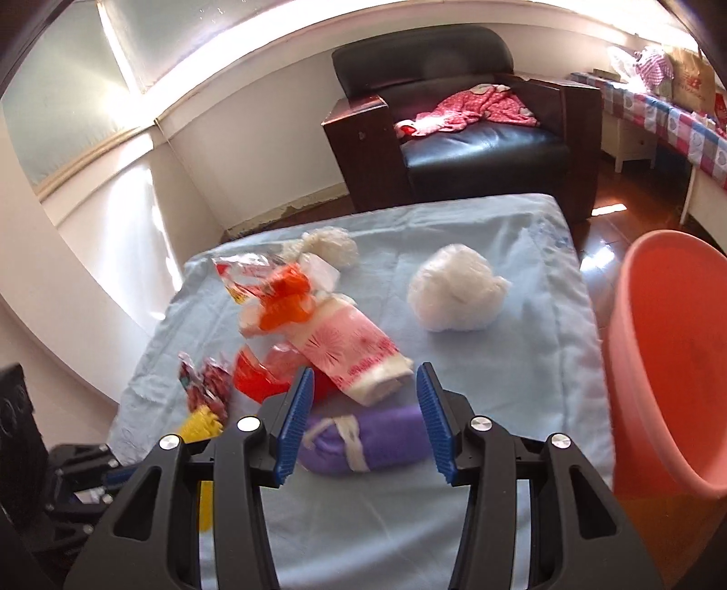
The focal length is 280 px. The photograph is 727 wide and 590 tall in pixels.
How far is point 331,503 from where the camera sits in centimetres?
14.1

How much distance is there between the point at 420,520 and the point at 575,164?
1.02 meters

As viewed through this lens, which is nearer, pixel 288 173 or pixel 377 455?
pixel 377 455

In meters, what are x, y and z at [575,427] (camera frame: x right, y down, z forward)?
(0.119, 0.072, 0.112)

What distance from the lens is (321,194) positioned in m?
1.51

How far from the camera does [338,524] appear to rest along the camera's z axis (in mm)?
129

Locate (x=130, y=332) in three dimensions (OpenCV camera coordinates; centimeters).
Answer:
(-74.4, 10.7, 65.5)

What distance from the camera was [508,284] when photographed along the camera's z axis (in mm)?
172

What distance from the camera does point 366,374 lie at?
159mm

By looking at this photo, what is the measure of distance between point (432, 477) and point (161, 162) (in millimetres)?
1697

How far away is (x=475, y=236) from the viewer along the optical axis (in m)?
0.24

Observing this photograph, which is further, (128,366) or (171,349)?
(128,366)

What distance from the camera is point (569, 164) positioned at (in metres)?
0.63

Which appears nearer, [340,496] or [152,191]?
[340,496]

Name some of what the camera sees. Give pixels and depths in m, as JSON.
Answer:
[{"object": "purple roll", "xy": [364, 442], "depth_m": 0.143}, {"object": "pink flowered wrapper", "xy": [350, 354], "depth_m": 0.171}]

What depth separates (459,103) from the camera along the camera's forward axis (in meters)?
0.86

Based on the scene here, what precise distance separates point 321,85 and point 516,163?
979 mm

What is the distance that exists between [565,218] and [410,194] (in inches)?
23.68
